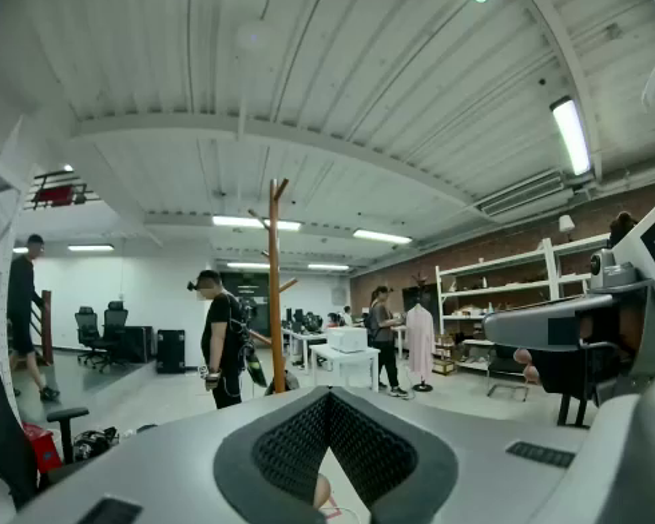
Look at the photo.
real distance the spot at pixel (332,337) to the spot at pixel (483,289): 2.5 metres.
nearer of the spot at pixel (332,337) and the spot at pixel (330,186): The spot at pixel (332,337).
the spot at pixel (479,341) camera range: 2.7 metres.
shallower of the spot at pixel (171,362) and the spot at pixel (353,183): The spot at pixel (353,183).
